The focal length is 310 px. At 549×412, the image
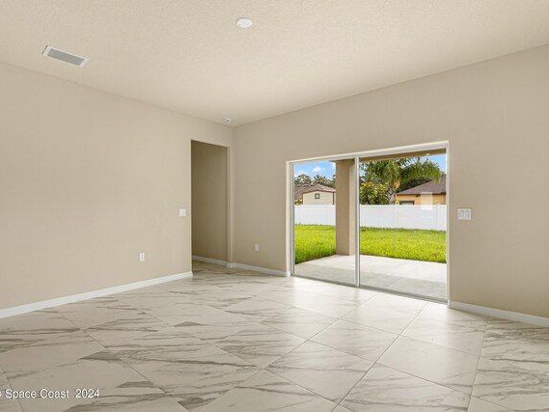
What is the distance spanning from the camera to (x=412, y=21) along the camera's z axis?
8.98ft

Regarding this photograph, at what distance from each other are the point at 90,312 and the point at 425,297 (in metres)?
4.25

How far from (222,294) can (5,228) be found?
8.86 feet

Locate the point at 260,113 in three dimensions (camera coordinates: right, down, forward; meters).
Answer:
(-0.26, -1.65, 5.48)

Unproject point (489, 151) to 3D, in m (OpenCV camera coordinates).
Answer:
(2.43, -0.61, 3.45)

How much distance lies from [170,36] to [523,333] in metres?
4.50

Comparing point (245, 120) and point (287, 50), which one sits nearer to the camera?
point (287, 50)

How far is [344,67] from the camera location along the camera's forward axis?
3642mm

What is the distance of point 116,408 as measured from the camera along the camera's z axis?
6.25 feet

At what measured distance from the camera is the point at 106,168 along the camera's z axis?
4.44m

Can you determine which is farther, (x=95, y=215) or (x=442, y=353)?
(x=95, y=215)

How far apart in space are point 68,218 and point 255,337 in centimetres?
295

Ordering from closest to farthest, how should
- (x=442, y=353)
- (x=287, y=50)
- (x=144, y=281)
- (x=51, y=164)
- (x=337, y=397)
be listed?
(x=337, y=397) < (x=442, y=353) < (x=287, y=50) < (x=51, y=164) < (x=144, y=281)

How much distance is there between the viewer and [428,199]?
4.08 m

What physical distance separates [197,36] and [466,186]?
3.40 m

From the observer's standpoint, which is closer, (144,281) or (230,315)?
(230,315)

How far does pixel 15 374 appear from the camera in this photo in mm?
2294

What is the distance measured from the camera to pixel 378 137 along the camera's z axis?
171 inches

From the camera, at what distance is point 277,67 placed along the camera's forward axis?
3.64 meters

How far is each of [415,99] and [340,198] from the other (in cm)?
178

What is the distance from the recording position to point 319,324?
327 centimetres

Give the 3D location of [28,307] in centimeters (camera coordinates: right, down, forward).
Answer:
(-294, 121, 368)

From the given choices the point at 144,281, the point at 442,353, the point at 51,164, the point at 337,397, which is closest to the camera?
the point at 337,397
